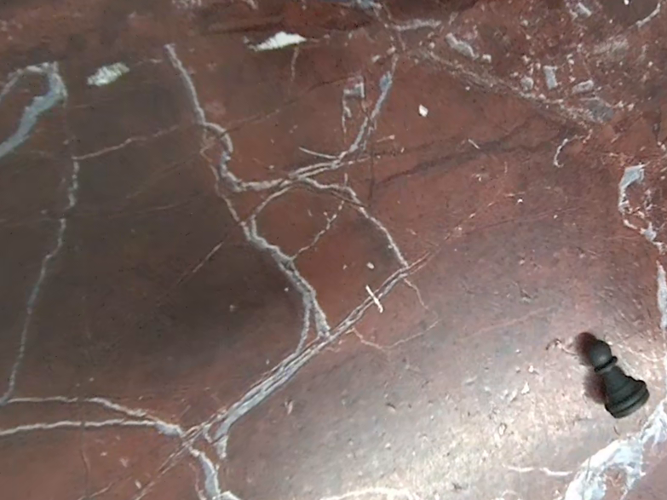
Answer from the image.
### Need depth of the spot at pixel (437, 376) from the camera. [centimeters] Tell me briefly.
Close to 18.8 cm.

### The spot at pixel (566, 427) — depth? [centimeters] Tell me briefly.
Depth: 18.8 cm.

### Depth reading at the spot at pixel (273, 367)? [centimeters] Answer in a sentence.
It's roughly 18.8 cm from the lens.

